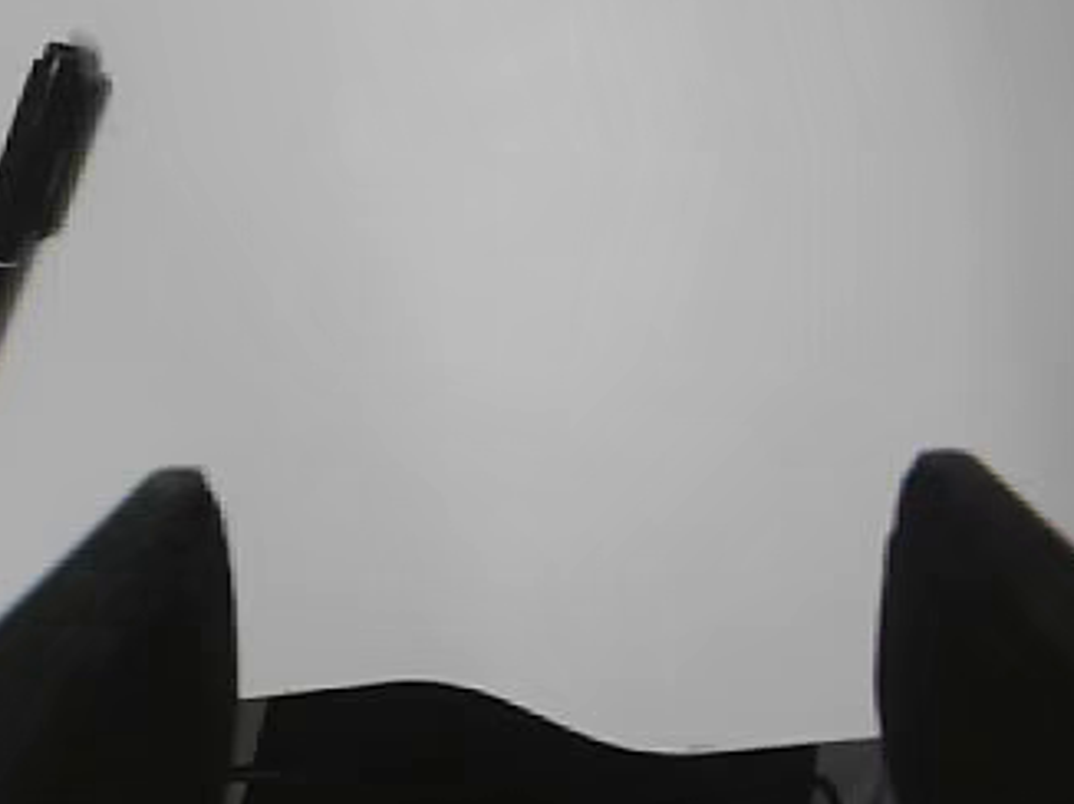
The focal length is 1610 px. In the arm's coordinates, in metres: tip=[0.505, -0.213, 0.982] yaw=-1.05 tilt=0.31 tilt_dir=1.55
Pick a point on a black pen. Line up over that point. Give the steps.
Black pen: pixel (60, 97)
Where the gripper would land: (822, 112)
Gap right in the image ≈ -0.156 m
Gap up in the image ≈ -0.002 m
Image right, in the arm's axes = (cos(yaw), sin(yaw)) = (cos(-1.05), sin(-1.05)) = (0.498, -0.867)
Image up, in the arm's axes = (-sin(yaw), cos(yaw)) = (0.867, 0.498)
Move = gap right × image right + gap up × image up = -0.156 × (0.498, -0.867) + (-0.002) × (0.867, 0.498) = (-0.079, 0.134) m
New position = tip + move = (0.505, -0.213) + (-0.079, 0.134) = (0.426, -0.079) m
Length of the move = √((-0.079)² + 0.134²) = 0.156 m
Lined up before the move (within 0.02 m)? 0.156 ≥ 0.02, so no
